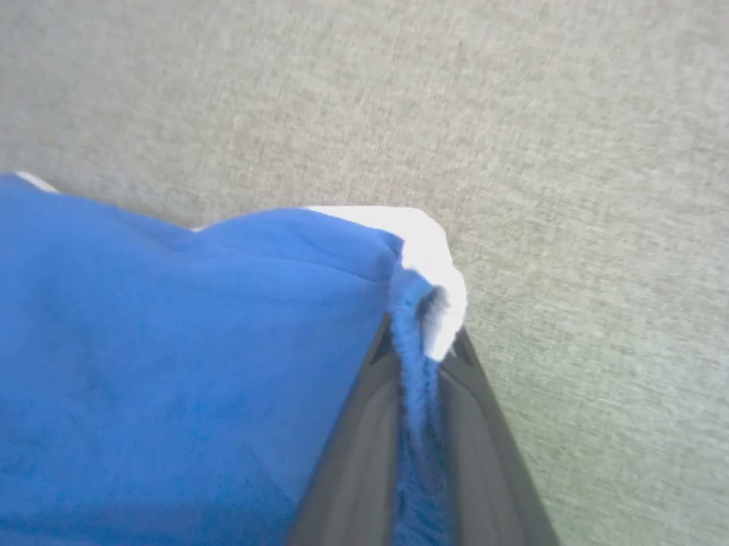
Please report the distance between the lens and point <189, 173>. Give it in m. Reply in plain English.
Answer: Point <189, 173> lies at roughly 0.122 metres from the camera.
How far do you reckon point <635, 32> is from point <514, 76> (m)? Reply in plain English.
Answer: The straight-line distance between point <635, 32> and point <514, 76> is 0.043 metres.
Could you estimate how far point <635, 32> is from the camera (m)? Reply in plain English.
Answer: Point <635, 32> lies at roughly 0.107 metres from the camera.
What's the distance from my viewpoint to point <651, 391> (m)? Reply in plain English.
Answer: Looking through the camera, point <651, 391> is about 0.094 metres away.
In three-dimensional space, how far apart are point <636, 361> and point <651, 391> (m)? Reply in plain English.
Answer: The real-world distance between point <636, 361> and point <651, 391> is approximately 0.009 metres.
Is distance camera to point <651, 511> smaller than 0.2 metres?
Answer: Yes.
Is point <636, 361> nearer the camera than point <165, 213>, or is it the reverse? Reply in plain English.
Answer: In this photo, of point <636, 361> and point <165, 213>, the one closer to the camera is point <636, 361>.
